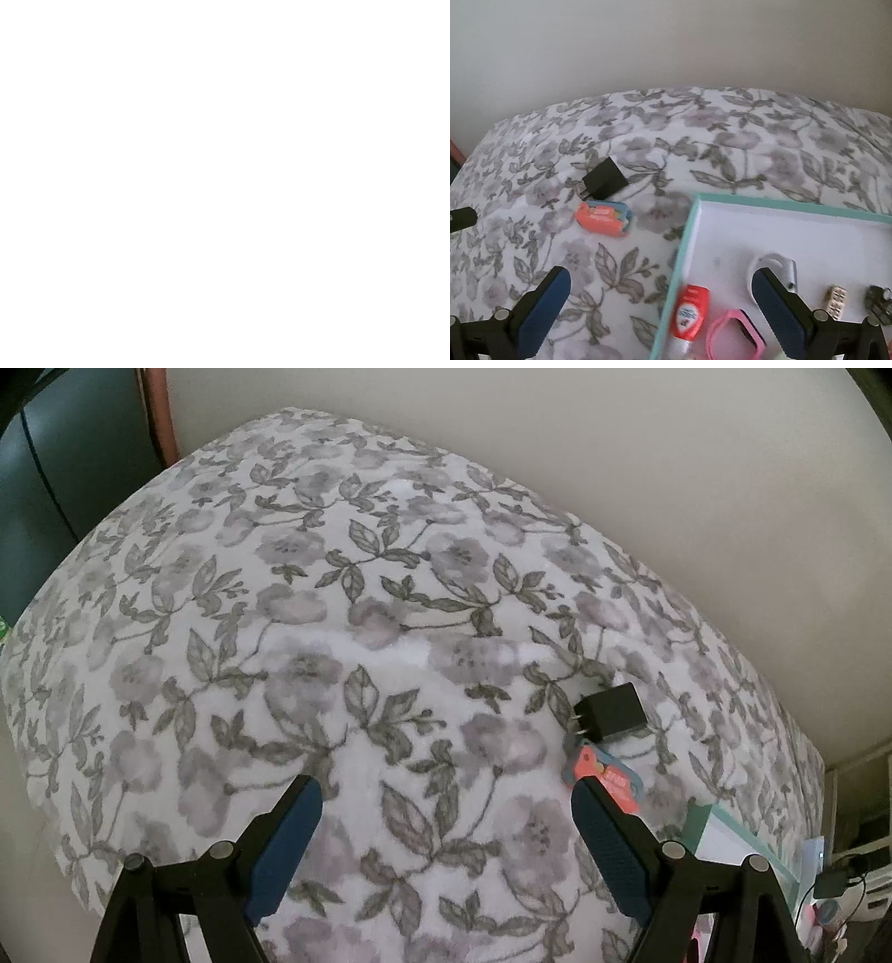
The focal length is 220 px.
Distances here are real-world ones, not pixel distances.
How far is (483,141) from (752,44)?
0.887 meters

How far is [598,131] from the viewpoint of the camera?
0.397 metres

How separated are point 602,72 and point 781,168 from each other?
453 mm

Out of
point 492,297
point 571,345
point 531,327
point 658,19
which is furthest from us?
point 658,19

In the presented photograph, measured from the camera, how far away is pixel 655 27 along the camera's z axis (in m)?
0.376

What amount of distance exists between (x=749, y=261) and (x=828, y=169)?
0.174 m

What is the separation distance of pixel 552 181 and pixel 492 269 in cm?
18.9

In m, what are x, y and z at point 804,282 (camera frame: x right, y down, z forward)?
(0.139, 0.101, 0.176)

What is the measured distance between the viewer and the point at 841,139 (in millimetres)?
281

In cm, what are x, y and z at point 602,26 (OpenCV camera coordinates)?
(-14.4, -35.0, 38.5)

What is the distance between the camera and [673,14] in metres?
0.348

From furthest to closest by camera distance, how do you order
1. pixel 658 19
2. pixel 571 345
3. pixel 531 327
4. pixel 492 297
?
pixel 658 19 → pixel 492 297 → pixel 571 345 → pixel 531 327

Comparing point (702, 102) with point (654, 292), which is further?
point (702, 102)

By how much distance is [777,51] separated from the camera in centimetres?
34.9

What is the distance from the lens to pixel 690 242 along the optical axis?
0.220m

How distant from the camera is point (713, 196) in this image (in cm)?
23.1

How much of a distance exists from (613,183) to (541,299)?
22.1cm

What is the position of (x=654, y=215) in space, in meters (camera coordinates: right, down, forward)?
(-0.020, 0.044, 0.262)

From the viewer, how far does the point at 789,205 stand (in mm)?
209

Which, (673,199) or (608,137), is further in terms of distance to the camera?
(608,137)

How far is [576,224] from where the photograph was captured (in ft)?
0.906

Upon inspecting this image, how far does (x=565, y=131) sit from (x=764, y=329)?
490 millimetres

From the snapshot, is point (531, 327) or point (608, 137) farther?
point (608, 137)
